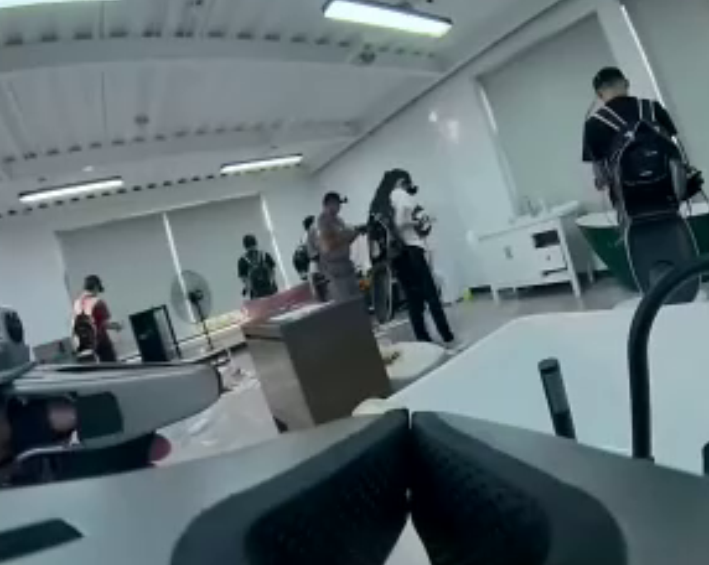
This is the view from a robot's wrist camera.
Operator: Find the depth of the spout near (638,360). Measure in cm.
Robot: 46.7
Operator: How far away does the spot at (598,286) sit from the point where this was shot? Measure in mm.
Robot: 4449
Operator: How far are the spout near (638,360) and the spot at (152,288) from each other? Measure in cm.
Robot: 730.0
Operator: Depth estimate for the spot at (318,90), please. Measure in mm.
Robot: 5724
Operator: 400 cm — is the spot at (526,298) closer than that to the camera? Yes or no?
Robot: No.
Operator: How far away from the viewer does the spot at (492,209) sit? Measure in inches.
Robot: 236.3
